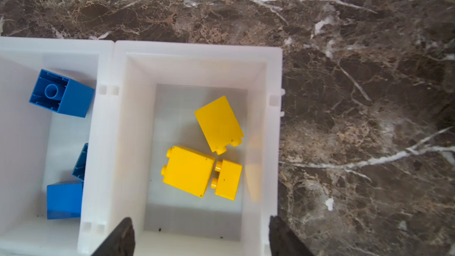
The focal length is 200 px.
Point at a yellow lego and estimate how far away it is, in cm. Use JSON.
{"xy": [220, 126], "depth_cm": 17.7}
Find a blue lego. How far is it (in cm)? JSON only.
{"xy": [63, 192], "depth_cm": 20.0}
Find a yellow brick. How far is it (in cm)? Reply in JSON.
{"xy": [226, 184], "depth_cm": 18.8}
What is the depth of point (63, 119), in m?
0.22
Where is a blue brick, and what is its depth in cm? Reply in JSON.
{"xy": [79, 169], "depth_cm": 19.8}
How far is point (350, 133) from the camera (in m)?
0.20
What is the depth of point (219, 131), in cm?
17.7
